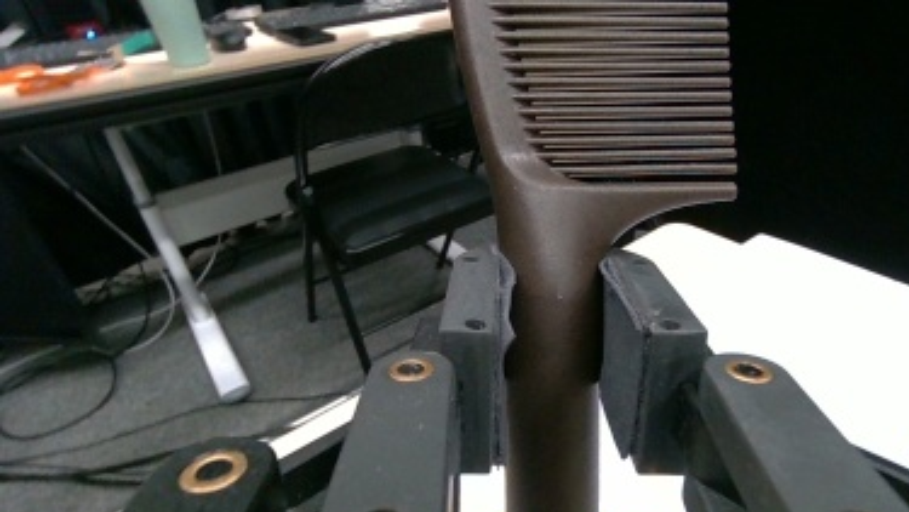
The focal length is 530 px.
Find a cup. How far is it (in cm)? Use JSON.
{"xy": [187, 44], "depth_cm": 82.3}
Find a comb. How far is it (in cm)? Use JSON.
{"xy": [597, 81], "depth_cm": 10.3}
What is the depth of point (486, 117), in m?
0.104
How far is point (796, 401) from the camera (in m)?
0.067
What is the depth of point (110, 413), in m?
1.213
